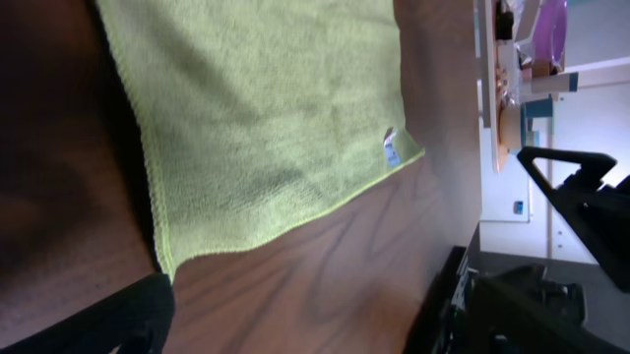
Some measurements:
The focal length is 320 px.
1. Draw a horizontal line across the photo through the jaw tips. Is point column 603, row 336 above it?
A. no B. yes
A
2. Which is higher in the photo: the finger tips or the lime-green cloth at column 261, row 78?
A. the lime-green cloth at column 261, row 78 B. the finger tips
A
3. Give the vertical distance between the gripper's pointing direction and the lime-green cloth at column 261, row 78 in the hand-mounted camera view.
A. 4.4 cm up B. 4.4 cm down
A
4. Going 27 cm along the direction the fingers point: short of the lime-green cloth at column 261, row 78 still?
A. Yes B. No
B
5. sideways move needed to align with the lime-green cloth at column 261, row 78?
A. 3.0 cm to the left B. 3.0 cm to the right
A
